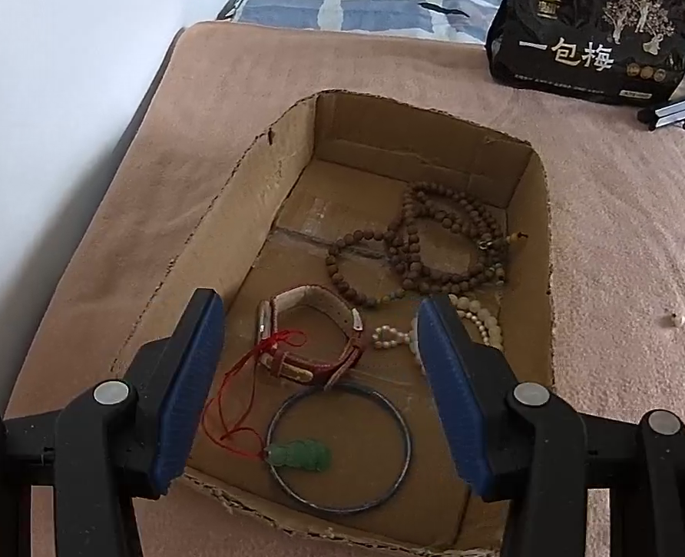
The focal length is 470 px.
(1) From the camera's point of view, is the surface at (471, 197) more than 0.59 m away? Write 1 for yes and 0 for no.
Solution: 0
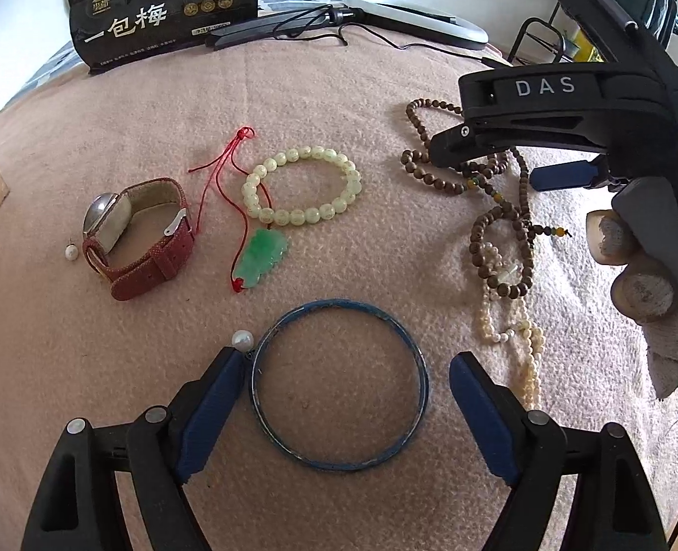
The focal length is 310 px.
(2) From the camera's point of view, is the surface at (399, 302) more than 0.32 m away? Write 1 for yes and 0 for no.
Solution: 0
